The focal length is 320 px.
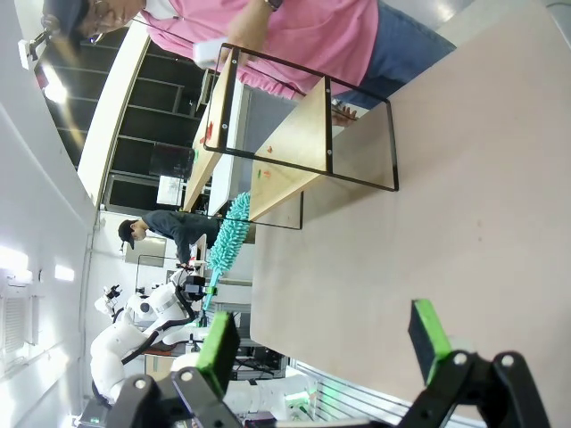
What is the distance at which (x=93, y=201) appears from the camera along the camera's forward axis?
424.3 cm

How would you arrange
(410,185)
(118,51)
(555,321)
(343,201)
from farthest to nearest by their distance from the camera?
(118,51) → (343,201) → (410,185) → (555,321)

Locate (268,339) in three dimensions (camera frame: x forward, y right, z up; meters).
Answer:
(1.015, -0.070, -0.391)

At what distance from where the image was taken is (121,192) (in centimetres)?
447.5

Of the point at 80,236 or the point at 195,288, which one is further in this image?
the point at 80,236

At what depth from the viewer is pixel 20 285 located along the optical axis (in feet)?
7.108

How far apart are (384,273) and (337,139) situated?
0.380 metres

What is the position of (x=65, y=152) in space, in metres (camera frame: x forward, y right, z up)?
(2.964, -2.517, 0.768)

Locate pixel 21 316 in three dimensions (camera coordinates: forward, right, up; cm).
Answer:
(217.0, -250.0, -90.0)

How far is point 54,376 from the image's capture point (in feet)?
9.002

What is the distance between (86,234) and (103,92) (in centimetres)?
228.9

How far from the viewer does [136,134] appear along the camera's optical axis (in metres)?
4.565

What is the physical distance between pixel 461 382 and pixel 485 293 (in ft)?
1.174

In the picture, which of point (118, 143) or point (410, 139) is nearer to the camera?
point (410, 139)

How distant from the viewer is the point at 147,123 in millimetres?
4626

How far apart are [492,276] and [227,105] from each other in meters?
0.444

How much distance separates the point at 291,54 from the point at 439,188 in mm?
426

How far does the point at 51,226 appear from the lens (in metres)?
2.864

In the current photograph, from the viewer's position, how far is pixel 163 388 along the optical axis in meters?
0.097

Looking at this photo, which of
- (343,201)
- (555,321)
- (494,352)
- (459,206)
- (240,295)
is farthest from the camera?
(240,295)

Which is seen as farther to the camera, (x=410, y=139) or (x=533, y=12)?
(x=410, y=139)

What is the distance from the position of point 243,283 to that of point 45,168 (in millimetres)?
2473

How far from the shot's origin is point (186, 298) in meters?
1.116
